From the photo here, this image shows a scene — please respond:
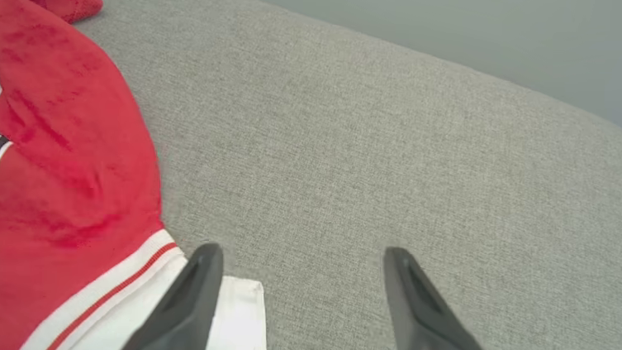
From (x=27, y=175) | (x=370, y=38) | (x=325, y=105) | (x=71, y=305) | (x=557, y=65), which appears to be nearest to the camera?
(x=71, y=305)

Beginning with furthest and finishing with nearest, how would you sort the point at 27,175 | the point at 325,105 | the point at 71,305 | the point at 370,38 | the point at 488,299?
1. the point at 370,38
2. the point at 325,105
3. the point at 488,299
4. the point at 27,175
5. the point at 71,305

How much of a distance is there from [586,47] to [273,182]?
1.551 ft

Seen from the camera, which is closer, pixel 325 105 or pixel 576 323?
pixel 576 323

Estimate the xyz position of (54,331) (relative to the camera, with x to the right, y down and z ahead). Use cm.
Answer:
(-11.1, 6.7, 16.1)

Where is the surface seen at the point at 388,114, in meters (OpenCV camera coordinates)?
(0.057, -0.044, 0.310)

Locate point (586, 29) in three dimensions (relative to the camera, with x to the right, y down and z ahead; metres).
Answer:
(0.320, -0.168, 0.503)

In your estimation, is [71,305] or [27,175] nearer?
[71,305]

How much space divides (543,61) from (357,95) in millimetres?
357

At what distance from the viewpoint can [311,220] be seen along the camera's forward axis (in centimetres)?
23.6

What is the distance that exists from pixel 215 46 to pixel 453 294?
0.242m

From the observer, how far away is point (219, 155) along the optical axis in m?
0.249

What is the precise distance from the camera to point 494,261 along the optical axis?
0.249 metres

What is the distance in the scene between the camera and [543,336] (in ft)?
0.746

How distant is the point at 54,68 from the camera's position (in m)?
0.231

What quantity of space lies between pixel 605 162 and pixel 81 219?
0.382 meters

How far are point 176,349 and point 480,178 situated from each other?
0.866 feet

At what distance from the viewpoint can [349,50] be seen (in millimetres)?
359

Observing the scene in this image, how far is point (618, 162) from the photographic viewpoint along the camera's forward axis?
34.7 cm

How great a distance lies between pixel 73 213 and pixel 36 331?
58 millimetres

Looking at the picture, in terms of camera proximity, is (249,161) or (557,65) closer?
(249,161)

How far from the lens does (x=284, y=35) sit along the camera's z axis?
349 mm

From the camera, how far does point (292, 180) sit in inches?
9.87
